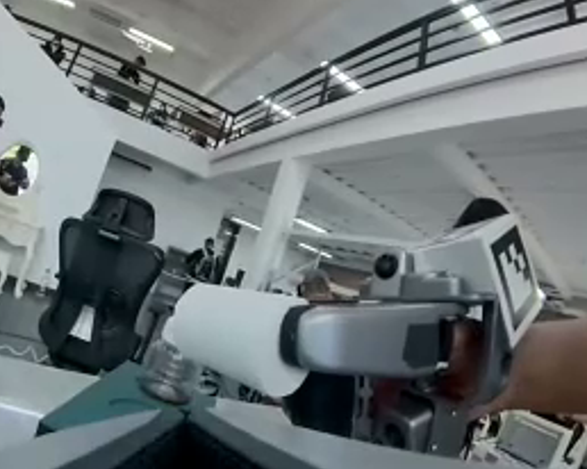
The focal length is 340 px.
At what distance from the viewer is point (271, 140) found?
4334 millimetres

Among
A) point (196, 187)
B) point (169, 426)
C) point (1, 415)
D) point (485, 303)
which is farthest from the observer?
point (196, 187)

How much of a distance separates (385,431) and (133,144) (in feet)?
18.28

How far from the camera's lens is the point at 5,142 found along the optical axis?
2.69 meters

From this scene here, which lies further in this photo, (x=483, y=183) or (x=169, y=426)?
(x=483, y=183)

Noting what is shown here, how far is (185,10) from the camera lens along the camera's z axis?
5551 millimetres

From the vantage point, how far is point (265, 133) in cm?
445.1

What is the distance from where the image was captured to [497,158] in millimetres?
3080

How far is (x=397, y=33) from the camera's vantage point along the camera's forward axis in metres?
3.31

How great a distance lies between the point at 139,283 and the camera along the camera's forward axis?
56.69 inches

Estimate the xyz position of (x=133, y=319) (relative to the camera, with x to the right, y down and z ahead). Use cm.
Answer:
(-76.0, 42.3, 150.3)

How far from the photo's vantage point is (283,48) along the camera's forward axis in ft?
17.63

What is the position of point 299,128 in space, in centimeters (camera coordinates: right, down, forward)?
(9.3, -119.3, 389.3)

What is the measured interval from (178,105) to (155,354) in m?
6.15

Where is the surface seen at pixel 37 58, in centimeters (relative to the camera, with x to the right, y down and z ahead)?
(-269.5, -205.8, 285.7)

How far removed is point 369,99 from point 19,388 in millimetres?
3236

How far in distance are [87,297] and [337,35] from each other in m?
5.17

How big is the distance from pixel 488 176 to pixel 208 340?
152.87 inches

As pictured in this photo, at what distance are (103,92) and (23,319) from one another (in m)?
4.22

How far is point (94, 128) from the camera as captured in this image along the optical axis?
131.62 inches

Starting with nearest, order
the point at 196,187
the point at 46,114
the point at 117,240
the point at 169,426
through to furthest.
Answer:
the point at 169,426 < the point at 117,240 < the point at 46,114 < the point at 196,187

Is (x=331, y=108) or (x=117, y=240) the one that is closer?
(x=117, y=240)

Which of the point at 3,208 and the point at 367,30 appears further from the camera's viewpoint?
the point at 367,30
